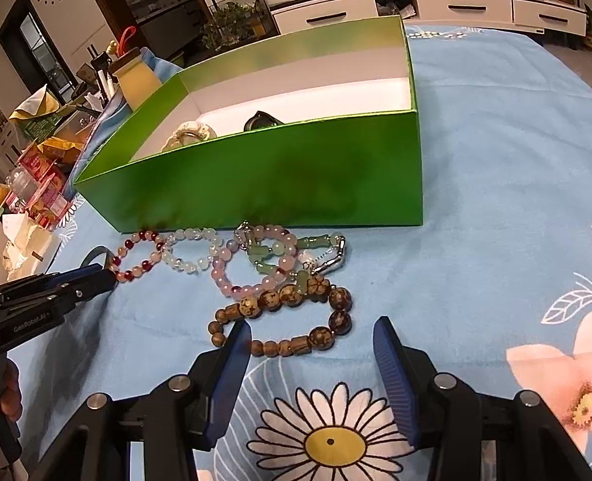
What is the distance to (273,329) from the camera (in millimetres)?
152

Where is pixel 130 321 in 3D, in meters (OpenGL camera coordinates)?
(-0.123, -0.058, -0.191)

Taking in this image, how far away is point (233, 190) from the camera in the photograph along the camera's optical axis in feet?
0.565

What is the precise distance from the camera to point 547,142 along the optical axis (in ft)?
0.532

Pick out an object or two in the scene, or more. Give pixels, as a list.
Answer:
- green beaded strand [313,242]
- red-and-peach bracelet [139,255]
- brown bracelet [289,316]

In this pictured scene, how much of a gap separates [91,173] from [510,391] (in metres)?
0.343

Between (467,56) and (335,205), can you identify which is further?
(467,56)

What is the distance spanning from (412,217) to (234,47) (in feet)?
6.412

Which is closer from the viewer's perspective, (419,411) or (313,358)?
(419,411)

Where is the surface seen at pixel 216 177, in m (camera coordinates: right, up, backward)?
(-0.046, 0.036, -0.165)

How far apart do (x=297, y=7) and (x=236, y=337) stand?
1.857 m

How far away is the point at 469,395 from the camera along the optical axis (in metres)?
0.064

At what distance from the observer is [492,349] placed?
0.107 metres

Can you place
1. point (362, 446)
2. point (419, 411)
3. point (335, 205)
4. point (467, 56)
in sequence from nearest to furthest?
point (419, 411), point (362, 446), point (335, 205), point (467, 56)

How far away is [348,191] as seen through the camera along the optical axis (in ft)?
0.496

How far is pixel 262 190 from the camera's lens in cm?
16.7

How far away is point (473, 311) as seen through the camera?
0.121 meters

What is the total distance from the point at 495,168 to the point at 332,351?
15.9 centimetres
